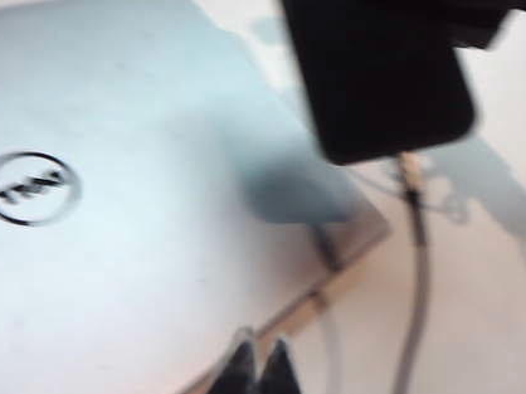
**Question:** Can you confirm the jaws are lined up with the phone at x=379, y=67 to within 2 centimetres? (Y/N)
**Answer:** N

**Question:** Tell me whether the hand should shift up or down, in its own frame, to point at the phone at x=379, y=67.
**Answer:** down

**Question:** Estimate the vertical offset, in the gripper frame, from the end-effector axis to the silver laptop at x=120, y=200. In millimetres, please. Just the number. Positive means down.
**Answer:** 86

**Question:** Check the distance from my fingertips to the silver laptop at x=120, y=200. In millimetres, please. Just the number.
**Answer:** 205

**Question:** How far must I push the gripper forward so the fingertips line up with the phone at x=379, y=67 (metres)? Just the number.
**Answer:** 0.19

